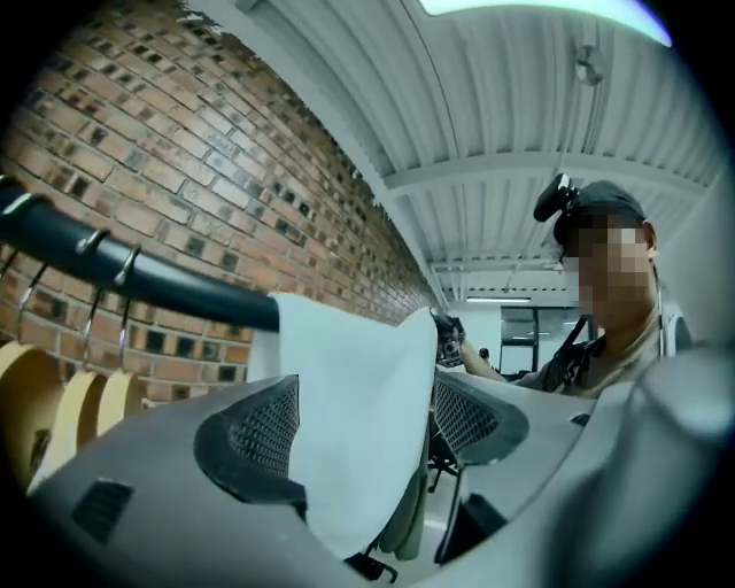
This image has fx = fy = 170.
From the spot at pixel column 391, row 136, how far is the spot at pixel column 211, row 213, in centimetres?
132.2 centimetres
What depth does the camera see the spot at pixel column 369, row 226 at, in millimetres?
1030 millimetres
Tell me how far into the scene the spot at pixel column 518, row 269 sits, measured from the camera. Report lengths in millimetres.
2020 millimetres
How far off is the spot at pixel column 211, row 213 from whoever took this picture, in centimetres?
34.3 centimetres
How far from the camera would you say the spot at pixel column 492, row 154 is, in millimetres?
940 millimetres
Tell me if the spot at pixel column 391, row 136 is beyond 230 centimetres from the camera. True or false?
false
